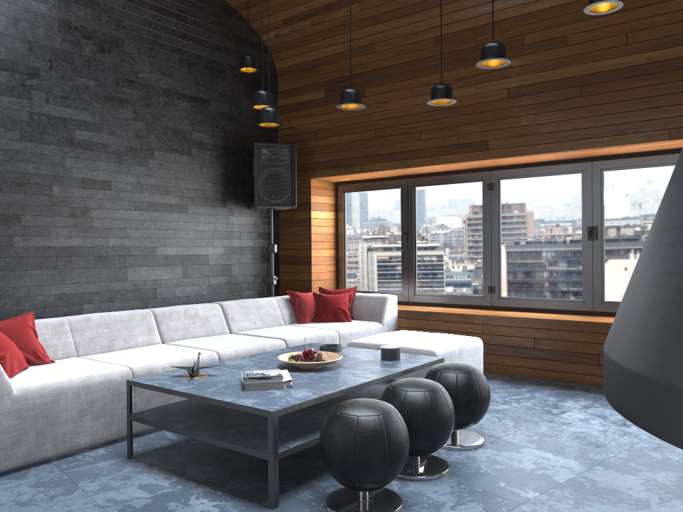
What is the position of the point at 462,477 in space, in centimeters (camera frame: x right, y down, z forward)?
(60, 111, 294)

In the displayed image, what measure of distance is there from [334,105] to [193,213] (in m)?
1.93

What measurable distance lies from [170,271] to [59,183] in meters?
1.34

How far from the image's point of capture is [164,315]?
465 centimetres

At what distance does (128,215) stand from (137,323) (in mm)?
1393

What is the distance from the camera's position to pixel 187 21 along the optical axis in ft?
19.6

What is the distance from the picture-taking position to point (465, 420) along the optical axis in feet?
10.9

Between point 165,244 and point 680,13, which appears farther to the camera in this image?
point 165,244

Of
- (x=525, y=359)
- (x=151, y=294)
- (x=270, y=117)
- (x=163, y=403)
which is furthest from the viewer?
(x=151, y=294)

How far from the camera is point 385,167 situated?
6.10 meters

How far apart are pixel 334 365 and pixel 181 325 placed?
5.44ft

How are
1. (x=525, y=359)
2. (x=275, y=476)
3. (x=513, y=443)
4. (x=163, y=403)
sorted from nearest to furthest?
1. (x=275, y=476)
2. (x=513, y=443)
3. (x=163, y=403)
4. (x=525, y=359)

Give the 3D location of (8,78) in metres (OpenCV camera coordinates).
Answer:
(-2.59, -1.37, 4.60)

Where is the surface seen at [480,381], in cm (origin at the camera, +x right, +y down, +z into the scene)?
(79, 72, 338)

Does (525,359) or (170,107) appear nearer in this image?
(525,359)

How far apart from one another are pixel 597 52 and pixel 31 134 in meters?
4.63

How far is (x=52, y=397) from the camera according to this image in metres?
3.19

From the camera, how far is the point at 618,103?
187 inches

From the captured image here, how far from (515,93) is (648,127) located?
1.15 meters

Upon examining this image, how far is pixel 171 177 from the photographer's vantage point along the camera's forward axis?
19.1 ft

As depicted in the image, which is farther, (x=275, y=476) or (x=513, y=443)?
(x=513, y=443)

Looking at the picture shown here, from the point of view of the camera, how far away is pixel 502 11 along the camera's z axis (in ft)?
17.4

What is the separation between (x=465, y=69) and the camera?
5.54 meters
